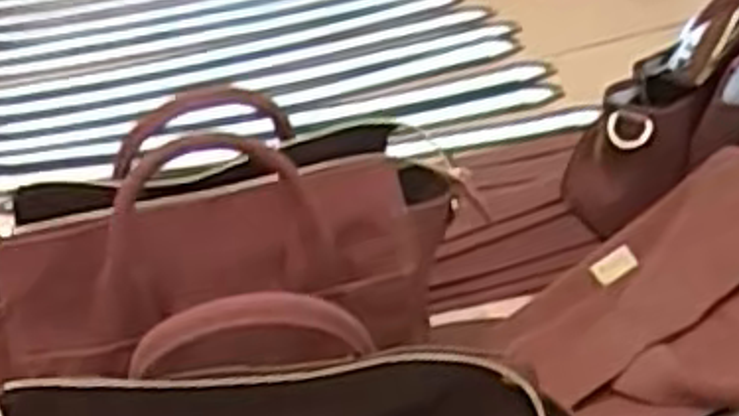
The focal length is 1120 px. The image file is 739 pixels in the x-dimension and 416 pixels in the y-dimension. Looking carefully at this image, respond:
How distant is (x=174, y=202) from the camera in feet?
2.088

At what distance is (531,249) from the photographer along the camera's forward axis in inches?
35.25

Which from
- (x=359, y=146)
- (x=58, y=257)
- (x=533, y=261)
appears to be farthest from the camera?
(x=533, y=261)

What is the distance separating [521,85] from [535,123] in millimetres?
70

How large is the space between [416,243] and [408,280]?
2.3cm

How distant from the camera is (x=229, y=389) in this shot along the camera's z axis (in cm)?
50.5

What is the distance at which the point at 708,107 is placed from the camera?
2.478ft

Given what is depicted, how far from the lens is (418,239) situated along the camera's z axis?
2.199 ft

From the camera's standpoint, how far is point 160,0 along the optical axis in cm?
127.8

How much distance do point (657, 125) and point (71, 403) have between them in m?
0.434

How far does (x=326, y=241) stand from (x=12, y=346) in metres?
0.181

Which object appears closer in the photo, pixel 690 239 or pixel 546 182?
pixel 690 239

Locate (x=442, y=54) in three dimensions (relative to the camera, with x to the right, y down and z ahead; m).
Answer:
(0.077, -0.164, 1.188)

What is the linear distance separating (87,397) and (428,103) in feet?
2.117

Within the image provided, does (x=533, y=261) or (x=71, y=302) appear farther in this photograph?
(x=533, y=261)

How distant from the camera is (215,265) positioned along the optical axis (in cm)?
63.8

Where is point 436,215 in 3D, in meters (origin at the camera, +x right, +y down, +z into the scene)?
(0.040, 0.005, 0.676)

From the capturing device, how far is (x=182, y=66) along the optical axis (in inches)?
46.59

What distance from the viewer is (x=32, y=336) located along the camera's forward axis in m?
0.606

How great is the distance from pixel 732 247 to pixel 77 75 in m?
0.730

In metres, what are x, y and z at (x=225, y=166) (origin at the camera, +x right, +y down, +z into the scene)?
(-0.084, -0.024, 0.648)

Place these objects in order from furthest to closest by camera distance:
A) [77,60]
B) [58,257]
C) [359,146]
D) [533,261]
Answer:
[77,60] > [533,261] > [359,146] > [58,257]

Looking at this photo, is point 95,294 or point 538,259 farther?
point 538,259
